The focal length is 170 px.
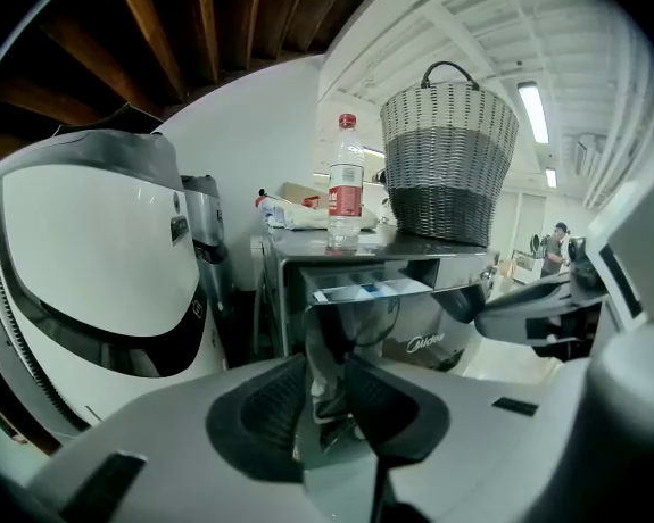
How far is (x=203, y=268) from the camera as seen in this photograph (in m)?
0.83

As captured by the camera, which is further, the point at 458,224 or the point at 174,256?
the point at 458,224

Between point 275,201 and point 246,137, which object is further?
point 246,137

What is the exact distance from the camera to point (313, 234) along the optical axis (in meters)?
0.32

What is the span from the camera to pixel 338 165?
0.28 metres

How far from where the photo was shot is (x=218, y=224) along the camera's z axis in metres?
0.98

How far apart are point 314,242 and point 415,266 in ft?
0.49

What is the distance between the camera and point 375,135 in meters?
2.96

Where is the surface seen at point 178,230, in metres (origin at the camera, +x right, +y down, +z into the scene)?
(-0.364, -0.080, 0.337)

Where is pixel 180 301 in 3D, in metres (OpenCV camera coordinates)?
(-0.332, 0.089, 0.309)

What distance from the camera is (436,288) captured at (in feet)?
0.73

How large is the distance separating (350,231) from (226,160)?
146.6 centimetres

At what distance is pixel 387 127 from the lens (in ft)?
1.46

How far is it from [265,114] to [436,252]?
1.75 metres

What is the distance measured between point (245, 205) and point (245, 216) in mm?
101

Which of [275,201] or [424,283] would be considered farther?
[275,201]

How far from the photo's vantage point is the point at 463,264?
0.24 meters

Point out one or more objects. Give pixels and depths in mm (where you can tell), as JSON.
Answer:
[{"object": "clear water bottle", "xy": [346, 182]}, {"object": "tall woven basket", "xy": [450, 148], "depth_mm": 323}, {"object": "large white rounded appliance", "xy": [84, 262]}]
